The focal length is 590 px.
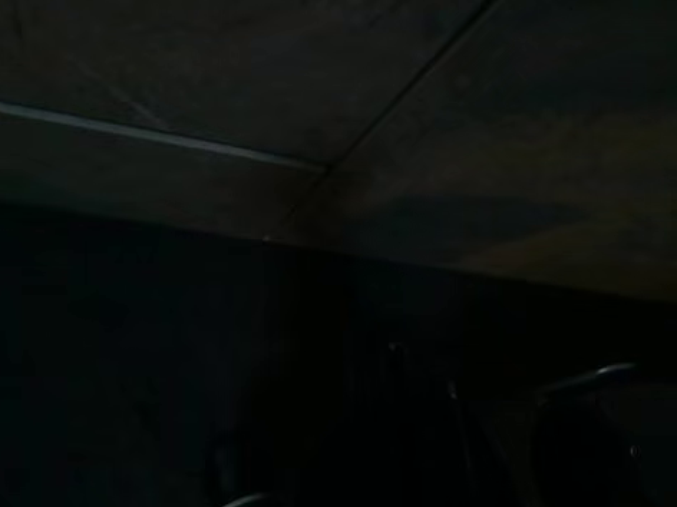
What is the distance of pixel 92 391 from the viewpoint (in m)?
0.593

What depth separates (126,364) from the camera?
23.85 inches

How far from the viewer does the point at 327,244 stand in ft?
2.172

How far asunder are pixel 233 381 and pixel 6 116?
0.369m

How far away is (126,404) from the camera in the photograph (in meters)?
0.606

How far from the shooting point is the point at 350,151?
39.9 centimetres

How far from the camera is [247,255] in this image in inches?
26.30

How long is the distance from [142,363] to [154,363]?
12 millimetres

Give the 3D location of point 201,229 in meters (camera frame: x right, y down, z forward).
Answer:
(-0.151, -0.026, 0.645)

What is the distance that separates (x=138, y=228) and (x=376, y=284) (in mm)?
284

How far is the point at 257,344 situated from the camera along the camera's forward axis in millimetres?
656

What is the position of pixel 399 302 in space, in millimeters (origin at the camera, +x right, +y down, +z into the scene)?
(78, 63, 717)

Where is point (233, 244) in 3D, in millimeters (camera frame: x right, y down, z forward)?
(-118, -10, 655)

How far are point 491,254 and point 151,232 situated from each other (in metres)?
0.369

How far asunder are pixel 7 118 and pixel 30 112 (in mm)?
26

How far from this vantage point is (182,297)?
63.4 centimetres

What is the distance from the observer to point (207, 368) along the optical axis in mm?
633
